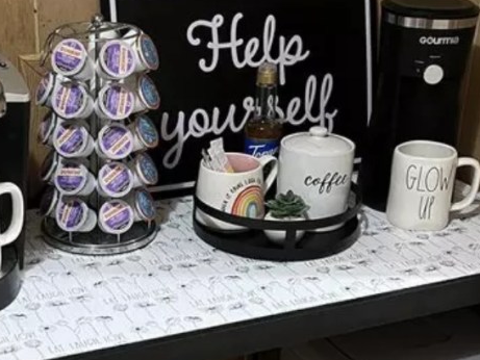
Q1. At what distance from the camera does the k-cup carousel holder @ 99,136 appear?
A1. It's 215.3 centimeters away.

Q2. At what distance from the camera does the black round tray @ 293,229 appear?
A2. It's 216.1 centimeters away.

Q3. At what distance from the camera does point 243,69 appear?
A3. It's 236.8 centimeters away.

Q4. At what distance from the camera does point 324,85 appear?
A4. It's 243.1 centimeters away.

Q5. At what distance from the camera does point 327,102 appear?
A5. It's 244.4 centimeters away.

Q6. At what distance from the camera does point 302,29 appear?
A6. It's 238.2 centimeters away.

